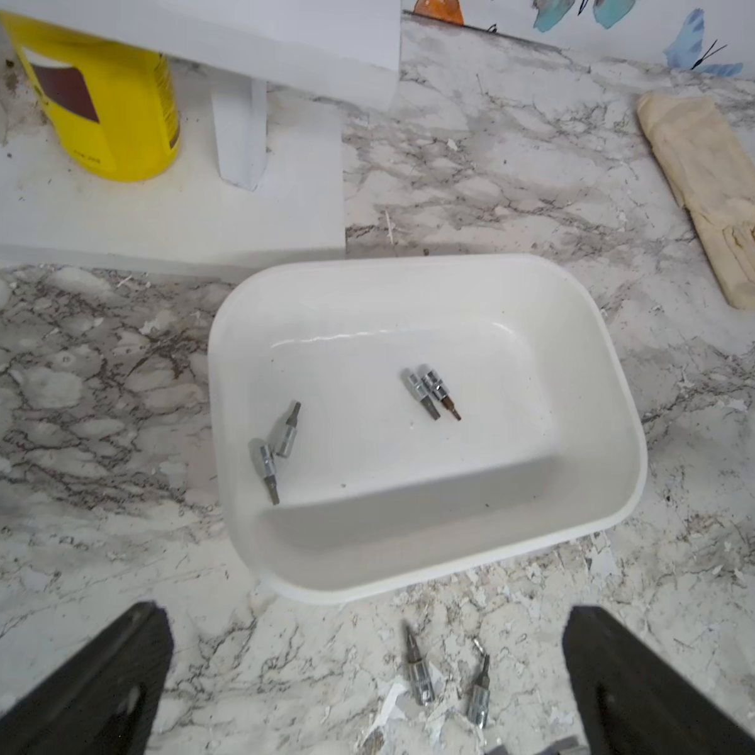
- To turn away from the yellow bottle @ (101, 82), should the wrist camera pan right or left?
- right
- To put the yellow bottle @ (101, 82) dead centre, is aiming the camera a bit more to the right the correct fix?
- no
